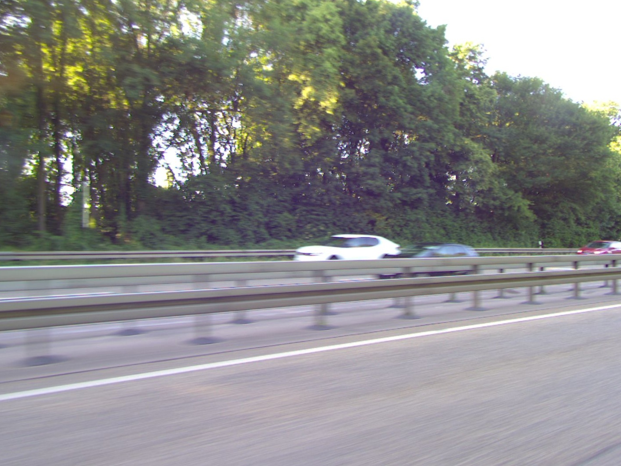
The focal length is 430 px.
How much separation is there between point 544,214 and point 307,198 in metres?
27.5

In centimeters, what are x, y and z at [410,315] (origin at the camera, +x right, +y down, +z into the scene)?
(179, 143, 795)

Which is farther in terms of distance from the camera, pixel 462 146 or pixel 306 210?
pixel 462 146

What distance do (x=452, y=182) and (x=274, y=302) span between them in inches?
1194

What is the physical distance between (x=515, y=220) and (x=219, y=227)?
2719 centimetres

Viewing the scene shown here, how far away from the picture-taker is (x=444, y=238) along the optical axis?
34694 millimetres

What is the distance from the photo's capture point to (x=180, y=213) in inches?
1004

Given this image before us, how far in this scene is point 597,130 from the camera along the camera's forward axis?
35989 mm

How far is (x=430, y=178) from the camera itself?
116 feet

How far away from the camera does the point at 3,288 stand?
5.90 metres

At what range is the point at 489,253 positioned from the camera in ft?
31.4

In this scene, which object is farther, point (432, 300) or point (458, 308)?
point (432, 300)

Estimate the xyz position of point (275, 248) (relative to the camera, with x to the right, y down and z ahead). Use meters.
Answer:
(-1.91, 0.83, 23.40)

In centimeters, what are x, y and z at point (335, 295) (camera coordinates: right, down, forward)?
(39, 94, 686)

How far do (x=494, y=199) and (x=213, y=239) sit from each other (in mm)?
21762

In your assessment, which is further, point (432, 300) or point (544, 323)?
point (432, 300)

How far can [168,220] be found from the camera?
2507 centimetres

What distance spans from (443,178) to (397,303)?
28212mm

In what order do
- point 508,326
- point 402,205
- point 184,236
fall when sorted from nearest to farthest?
1. point 508,326
2. point 184,236
3. point 402,205

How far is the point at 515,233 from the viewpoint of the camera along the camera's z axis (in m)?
39.0

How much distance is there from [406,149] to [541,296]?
21025mm

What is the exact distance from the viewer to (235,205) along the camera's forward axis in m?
26.9

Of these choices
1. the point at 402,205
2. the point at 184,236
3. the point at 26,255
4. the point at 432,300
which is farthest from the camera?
the point at 402,205
